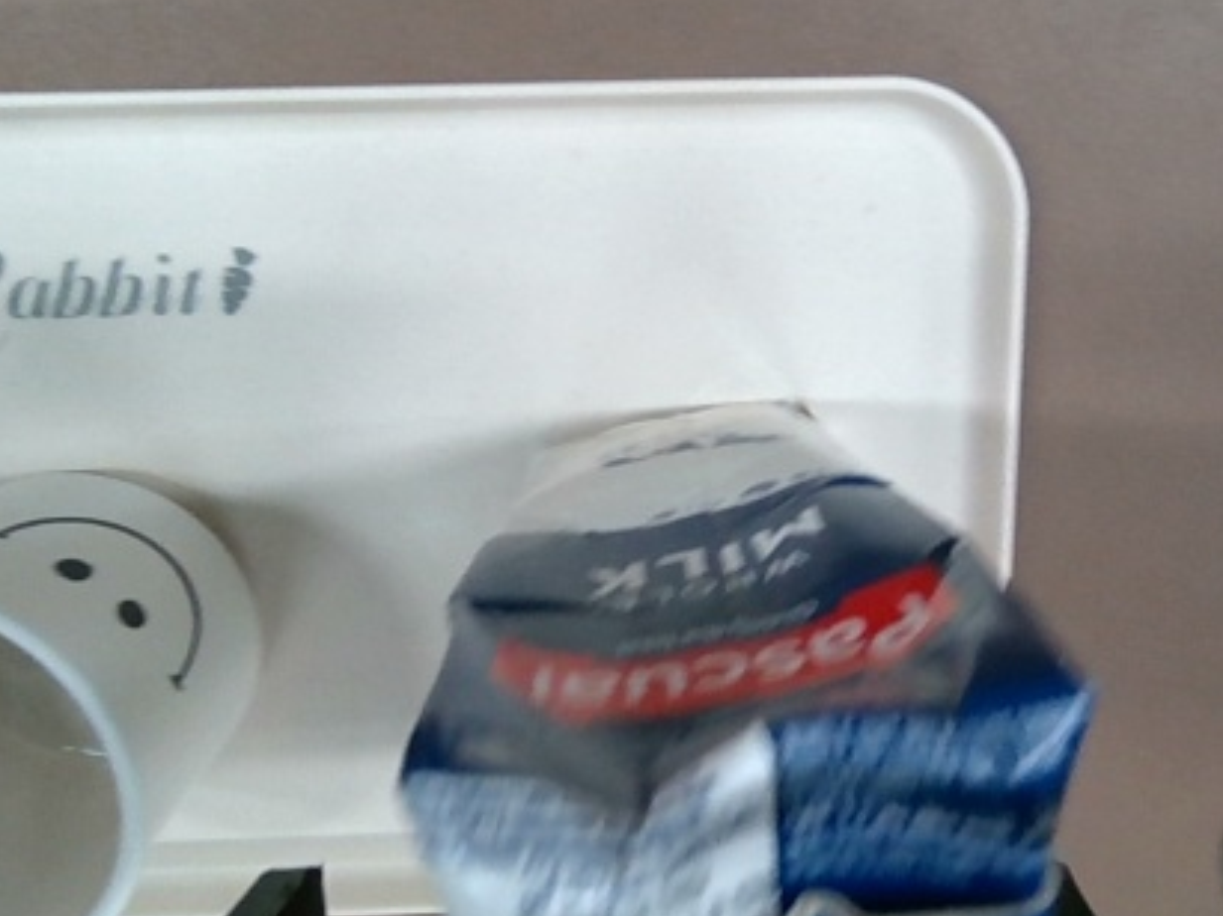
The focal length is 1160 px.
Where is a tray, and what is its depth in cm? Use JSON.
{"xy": [322, 310], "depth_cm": 28.3}
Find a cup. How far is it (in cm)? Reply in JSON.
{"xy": [16, 739], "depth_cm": 28.6}
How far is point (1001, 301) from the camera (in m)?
0.29
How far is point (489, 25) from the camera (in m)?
0.27
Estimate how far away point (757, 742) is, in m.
0.10
